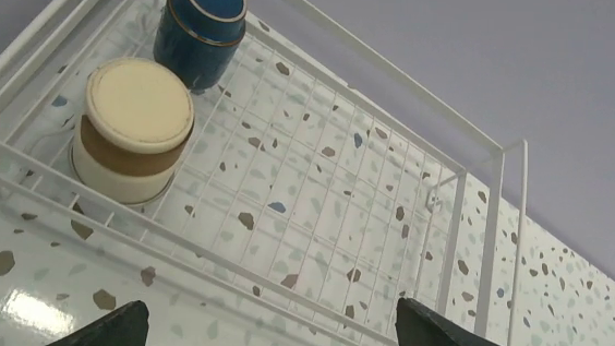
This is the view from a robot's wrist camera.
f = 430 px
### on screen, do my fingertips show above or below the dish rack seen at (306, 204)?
below

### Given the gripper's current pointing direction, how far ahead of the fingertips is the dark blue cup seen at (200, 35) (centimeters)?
approx. 24.9 centimeters

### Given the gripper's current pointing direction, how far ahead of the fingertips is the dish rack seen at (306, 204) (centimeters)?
approx. 24.8 centimeters

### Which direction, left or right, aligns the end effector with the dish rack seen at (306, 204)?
right

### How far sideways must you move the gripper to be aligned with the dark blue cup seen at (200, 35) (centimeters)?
left: 6.3 centimeters

